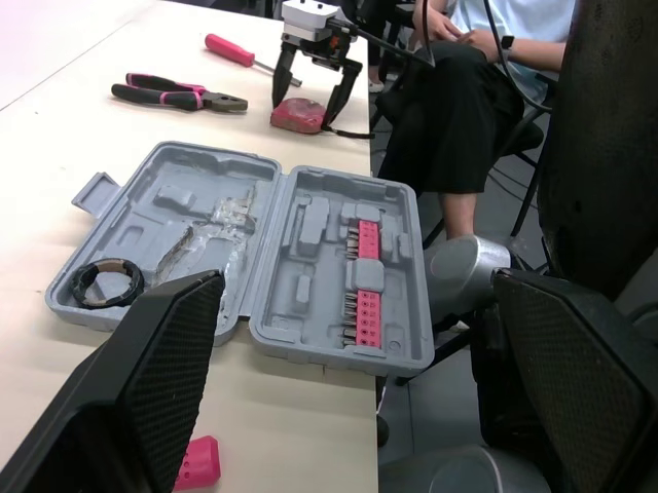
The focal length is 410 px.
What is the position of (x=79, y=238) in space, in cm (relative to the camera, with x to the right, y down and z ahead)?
(-19.1, -0.6, 31.1)

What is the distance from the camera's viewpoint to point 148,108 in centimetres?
46.7

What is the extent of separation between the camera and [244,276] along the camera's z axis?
0.294 metres

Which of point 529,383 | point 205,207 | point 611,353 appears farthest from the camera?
point 205,207

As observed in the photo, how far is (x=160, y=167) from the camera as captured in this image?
0.373 meters

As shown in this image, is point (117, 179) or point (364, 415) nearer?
point (364, 415)

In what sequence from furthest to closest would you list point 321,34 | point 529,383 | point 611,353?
point 321,34 → point 529,383 → point 611,353

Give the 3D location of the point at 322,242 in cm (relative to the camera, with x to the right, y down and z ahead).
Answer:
(-0.4, -0.3, 33.1)

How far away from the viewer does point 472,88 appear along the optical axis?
35.31 inches

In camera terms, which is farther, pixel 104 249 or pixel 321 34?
pixel 321 34

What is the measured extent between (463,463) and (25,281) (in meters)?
0.336

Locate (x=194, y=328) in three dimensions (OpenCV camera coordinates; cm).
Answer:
(-2.7, 1.6, 8.1)

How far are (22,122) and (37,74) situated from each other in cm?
11.6

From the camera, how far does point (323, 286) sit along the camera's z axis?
0.988 feet

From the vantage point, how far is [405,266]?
32.5cm

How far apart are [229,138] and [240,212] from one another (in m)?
0.140

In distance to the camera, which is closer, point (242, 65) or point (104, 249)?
point (104, 249)

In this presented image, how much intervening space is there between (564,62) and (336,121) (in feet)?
1.041

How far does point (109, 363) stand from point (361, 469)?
20.2 cm

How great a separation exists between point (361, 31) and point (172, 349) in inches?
17.67

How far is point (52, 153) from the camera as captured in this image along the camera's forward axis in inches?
14.95

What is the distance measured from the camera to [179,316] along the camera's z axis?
7.4 centimetres

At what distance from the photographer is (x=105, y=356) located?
2.45 inches
